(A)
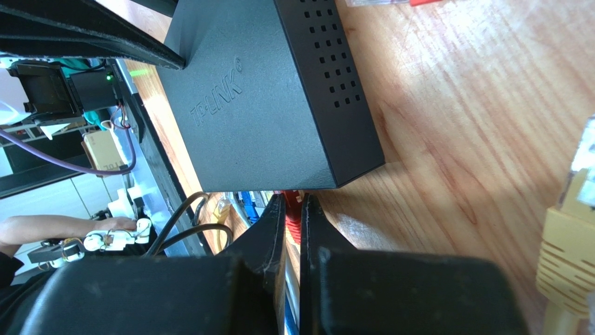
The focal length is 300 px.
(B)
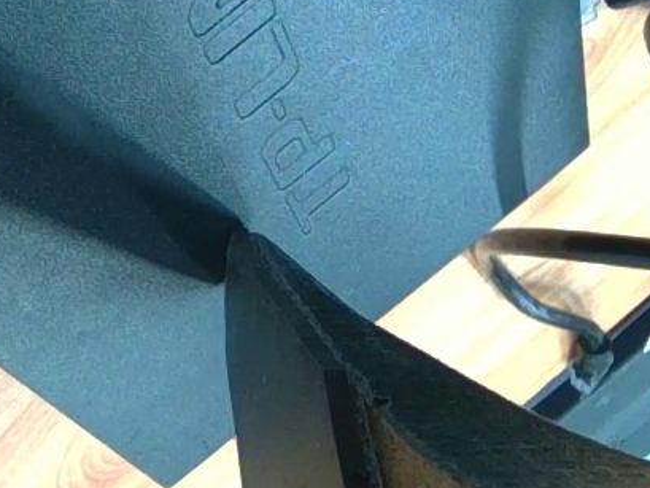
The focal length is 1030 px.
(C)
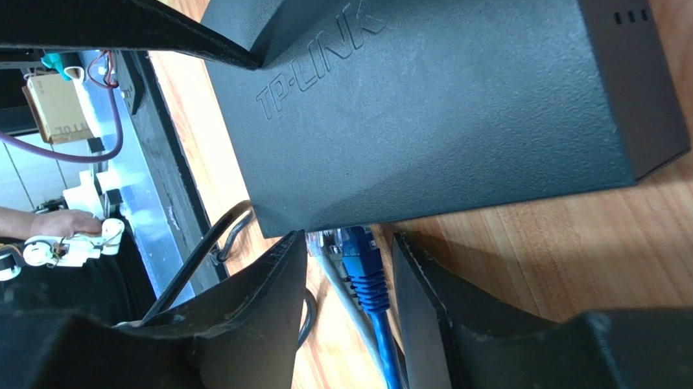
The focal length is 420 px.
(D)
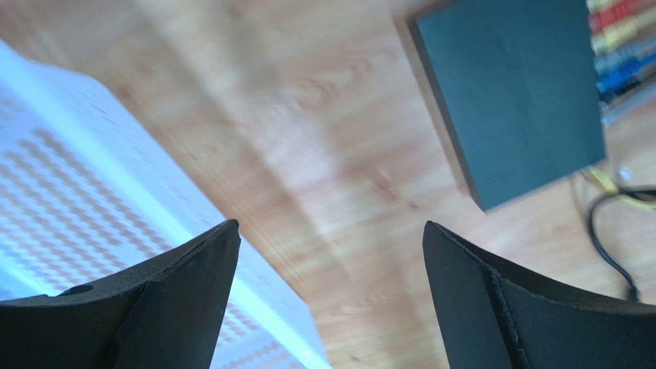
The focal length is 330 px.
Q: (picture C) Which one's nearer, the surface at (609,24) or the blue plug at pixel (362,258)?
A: Should be the surface at (609,24).
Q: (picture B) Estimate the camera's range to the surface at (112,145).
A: Maybe 0.120 m.
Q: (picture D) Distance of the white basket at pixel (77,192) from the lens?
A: I'd say 0.270 m.
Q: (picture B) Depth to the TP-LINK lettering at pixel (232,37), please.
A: Its depth is about 0.120 m.
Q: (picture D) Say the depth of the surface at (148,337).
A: About 0.076 m from the camera.
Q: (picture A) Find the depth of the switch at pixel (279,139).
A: 0.116 m or so.
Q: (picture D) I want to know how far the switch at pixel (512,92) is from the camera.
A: Roughly 0.226 m.
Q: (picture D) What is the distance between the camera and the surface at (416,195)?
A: 0.289 m from the camera.
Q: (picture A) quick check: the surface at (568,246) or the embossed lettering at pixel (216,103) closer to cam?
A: Going with the surface at (568,246).
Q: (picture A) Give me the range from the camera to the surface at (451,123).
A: Estimated at 0.084 m.
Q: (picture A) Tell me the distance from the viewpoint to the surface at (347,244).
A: It's 0.086 m away.
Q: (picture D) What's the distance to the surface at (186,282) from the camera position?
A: The camera is 0.095 m from the surface at (186,282).
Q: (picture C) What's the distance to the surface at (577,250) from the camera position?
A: That's 0.097 m.
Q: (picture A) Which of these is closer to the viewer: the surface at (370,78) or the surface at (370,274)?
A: the surface at (370,274)
